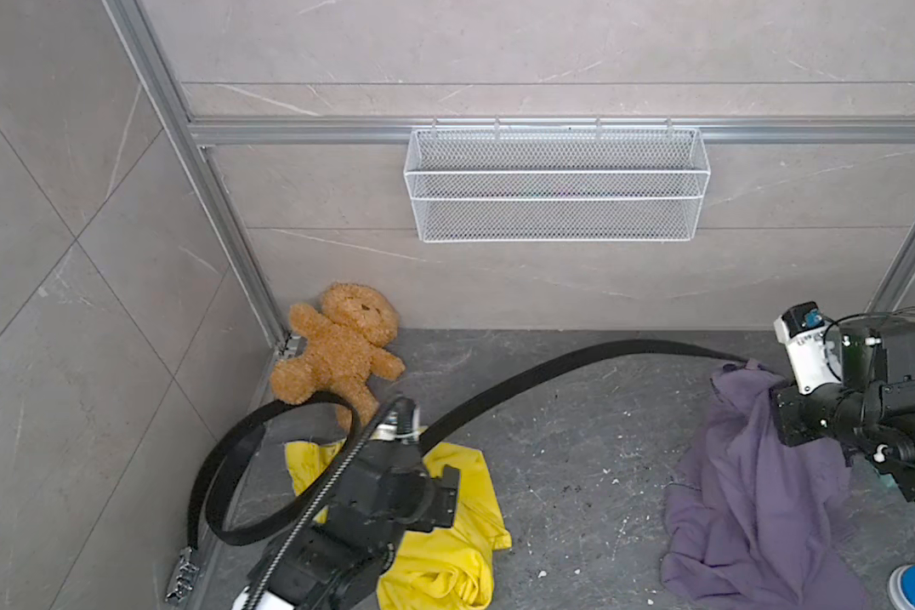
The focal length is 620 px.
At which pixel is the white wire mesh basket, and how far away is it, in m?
(448, 185), 0.910 m
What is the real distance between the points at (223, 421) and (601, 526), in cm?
65.4
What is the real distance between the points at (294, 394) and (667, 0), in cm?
77.9
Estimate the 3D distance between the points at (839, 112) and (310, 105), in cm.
78.5
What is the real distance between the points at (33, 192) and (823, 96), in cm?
101.9
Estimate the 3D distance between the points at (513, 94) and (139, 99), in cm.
51.6
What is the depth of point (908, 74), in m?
0.89
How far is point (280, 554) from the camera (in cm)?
47.8
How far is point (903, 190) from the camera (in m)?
1.04
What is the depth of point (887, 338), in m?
0.53
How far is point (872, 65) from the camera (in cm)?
87.9
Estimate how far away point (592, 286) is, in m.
1.18
